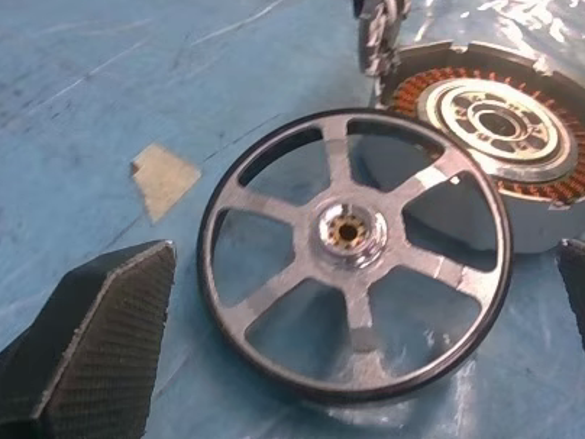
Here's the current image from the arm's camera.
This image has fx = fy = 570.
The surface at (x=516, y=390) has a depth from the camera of 162 mm.
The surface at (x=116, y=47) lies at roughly 249 mm from the camera.
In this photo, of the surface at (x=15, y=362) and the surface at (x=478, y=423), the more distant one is the surface at (x=478, y=423).
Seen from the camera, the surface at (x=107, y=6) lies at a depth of 271 mm.
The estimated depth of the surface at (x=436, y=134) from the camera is 166 mm.
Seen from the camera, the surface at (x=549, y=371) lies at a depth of 168 mm.
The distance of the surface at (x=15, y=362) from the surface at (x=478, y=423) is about 127 mm.
